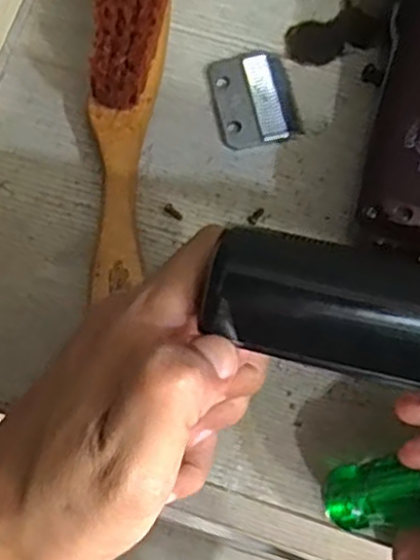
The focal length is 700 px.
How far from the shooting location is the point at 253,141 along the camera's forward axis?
340 mm

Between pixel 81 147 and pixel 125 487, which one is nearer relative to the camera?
pixel 125 487

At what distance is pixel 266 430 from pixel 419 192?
0.373 ft

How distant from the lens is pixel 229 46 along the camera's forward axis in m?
0.360

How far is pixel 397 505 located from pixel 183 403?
11.3 centimetres

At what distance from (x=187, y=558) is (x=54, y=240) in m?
0.914

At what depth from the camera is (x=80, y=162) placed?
336mm

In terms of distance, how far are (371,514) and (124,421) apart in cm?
11.8

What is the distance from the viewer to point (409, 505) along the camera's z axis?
0.824 feet

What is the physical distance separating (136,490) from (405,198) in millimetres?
169

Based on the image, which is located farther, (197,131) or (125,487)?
(197,131)

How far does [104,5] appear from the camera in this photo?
32.0 cm

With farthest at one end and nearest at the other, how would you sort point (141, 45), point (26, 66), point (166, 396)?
point (26, 66) → point (141, 45) → point (166, 396)

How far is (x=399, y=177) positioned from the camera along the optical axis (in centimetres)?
29.5

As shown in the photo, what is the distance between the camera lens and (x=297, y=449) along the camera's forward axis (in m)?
0.290

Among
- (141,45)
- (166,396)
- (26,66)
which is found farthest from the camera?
(26,66)

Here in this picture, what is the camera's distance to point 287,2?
0.370 m

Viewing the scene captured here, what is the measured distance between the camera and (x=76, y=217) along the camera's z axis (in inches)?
12.83

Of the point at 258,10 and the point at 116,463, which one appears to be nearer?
the point at 116,463

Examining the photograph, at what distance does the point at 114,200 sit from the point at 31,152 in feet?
0.179

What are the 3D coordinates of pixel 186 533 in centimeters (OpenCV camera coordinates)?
(-3.8, 41.8, 111.3)

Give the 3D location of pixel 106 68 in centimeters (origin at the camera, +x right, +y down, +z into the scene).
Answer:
(-4.5, -8.9, 31.2)

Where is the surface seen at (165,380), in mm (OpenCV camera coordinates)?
(-12, 26, 181)
